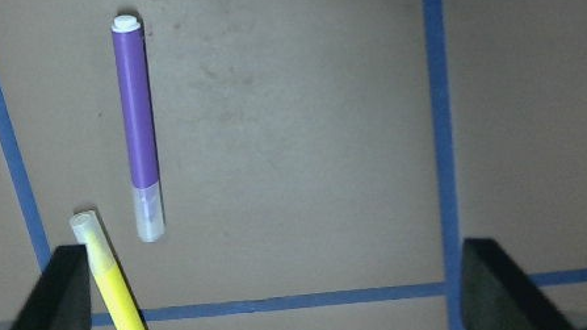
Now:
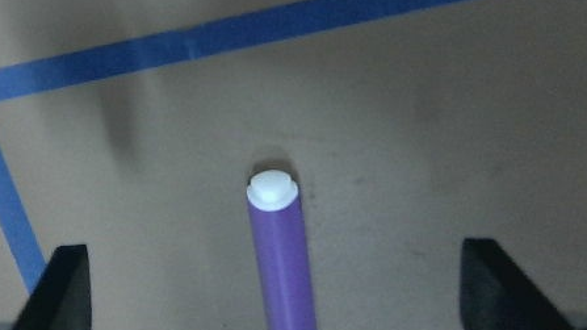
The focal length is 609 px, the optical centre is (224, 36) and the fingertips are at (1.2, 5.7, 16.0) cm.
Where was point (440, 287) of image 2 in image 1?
[222, 96]
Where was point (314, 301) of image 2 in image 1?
[152, 105]
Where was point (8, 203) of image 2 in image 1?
out of view
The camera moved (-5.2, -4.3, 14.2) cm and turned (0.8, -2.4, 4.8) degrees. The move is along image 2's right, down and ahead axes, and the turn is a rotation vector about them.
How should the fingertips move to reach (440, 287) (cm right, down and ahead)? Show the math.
Same point in image 1: (222, 96)
Lens distortion: small
Without the rotation = (222, 96) rotated by (-0.8, 2.4, -4.8) degrees = (253, 104)
Shift in x = 253 - 440 = -187 px
Pixels from centre = 253 - 224 = 29 px
Depth = (focal length × move right - pixels from centre × move ahead) / shift = (609 × (-5.2) - 29 × 14.2) / (-187) = (-3166.8 - 411.8) / (-187) = -3578.6 / (-187) = 19.1 cm
Right of the camera = (x - centre x) × depth / focal length = (440 - 224) × 19.1 / 609 = 6.8 cm
Down from the camera = (y - centre y) × depth / focal length = (287 - 36) × 19.1 / 609 = 7.9 cm
Offset = (right, down, depth) - fingertips = (6.8, 7.9, 19.1) - (1.2, 5.7, 16.0) = (5.6, 2.2, 3.1) cm
Between the fingers? no
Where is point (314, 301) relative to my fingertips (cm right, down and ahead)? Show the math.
Same point in image 1: (152, 105)
Lens distortion: small
Without the rotation = (152, 105) rotated by (-0.8, 2.4, -4.8) degrees = (184, 118)
Shift in y = 118 - 301 = -183 px
Pixels from centre = 118 - 36 = 82 px
Depth = (focal length × move down - pixels from centre × move ahead) / shift = (609 × (-4.3) - 82 × 14.2) / (-183) = (-2618.7 - 1164.4) / (-183) = -3783.1 / (-183) = 20.7 cm
Right of the camera = (x - centre x) × depth / focal length = (314 - 224) × 20.7 / 609 = 3.1 cm
Down from the camera = (y - centre y) × depth / focal length = (301 - 36) × 20.7 / 609 = 9.0 cm
Offset = (right, down, depth) - fingertips = (3.1, 9.0, 20.7) - (1.2, 5.7, 16.0) = (1.9, 3.3, 4.7) cm
Between the fingers? no
